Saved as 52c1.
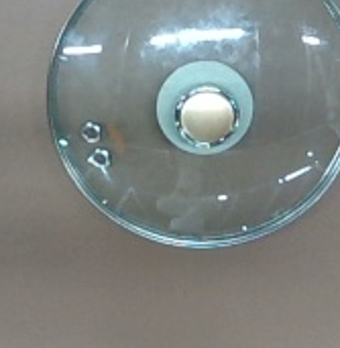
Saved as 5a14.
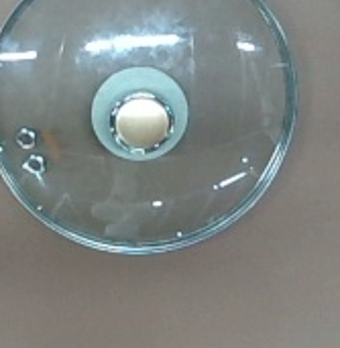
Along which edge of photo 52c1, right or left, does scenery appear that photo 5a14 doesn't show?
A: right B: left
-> B
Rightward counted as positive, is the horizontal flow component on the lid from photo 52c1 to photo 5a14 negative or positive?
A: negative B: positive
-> A
